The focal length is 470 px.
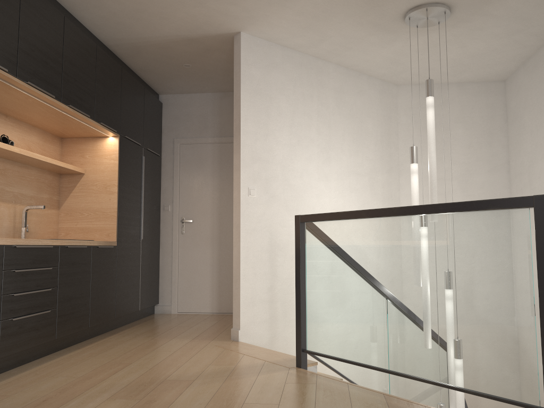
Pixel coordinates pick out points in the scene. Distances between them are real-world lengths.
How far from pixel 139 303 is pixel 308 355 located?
1921 mm

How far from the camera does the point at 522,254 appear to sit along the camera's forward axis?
205 centimetres

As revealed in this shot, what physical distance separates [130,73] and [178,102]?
0.91m

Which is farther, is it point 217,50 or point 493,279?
point 217,50

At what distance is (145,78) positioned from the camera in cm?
535

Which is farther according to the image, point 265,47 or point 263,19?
point 265,47

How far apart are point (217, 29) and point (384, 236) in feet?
8.34

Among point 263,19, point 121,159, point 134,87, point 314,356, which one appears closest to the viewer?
point 314,356

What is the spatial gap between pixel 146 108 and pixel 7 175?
1.86 meters

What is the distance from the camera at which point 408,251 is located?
2504 millimetres

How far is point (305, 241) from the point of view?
317cm

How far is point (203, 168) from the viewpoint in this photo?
5766mm

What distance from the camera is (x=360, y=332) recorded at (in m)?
2.73

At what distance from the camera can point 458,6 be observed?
377 centimetres

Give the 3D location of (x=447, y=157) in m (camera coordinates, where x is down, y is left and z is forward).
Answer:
(-0.54, -2.03, 5.46)

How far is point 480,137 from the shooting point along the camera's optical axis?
5.44 metres

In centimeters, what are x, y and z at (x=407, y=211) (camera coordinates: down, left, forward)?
(4, -72, 250)

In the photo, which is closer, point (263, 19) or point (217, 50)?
point (263, 19)

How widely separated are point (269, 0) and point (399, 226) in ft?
7.07

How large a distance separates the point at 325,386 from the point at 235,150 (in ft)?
7.24

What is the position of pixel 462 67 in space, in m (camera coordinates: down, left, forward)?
(-1.46, -2.04, 5.04)

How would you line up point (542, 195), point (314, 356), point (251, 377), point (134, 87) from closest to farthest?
1. point (542, 195)
2. point (251, 377)
3. point (314, 356)
4. point (134, 87)

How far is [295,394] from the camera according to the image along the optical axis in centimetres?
252
